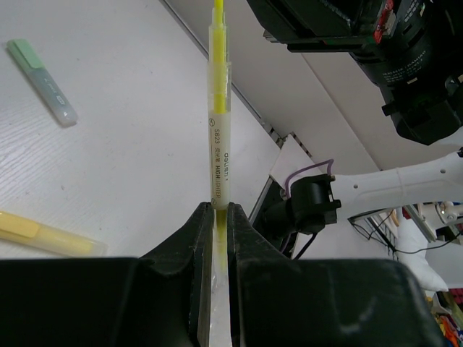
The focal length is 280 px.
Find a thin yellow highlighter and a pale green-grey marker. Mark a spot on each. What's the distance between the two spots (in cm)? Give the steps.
Thin yellow highlighter: at (17, 229), depth ≈ 27.3 cm
Pale green-grey marker: at (19, 48), depth ≈ 34.5 cm
Gap in the image plane ≈ 21.5 cm
Depth gap = 34.5 − 27.3 = 7.2 cm
Distance = √(gap in the image plane² + depth gap²) = √(21.5² + 7.2²) = 22.7 cm
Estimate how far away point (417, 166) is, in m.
0.422
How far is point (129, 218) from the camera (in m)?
0.368
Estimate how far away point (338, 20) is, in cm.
13.4
